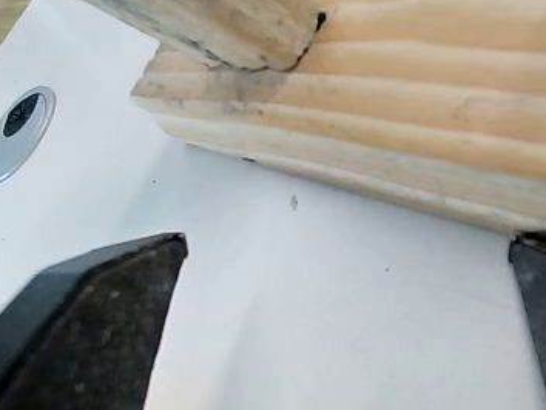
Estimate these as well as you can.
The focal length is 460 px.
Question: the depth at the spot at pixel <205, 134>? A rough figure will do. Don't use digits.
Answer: Fourteen centimetres.

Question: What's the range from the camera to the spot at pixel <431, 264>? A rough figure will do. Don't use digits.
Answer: Ten centimetres.

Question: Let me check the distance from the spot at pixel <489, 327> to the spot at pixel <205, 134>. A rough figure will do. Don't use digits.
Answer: Nine centimetres.

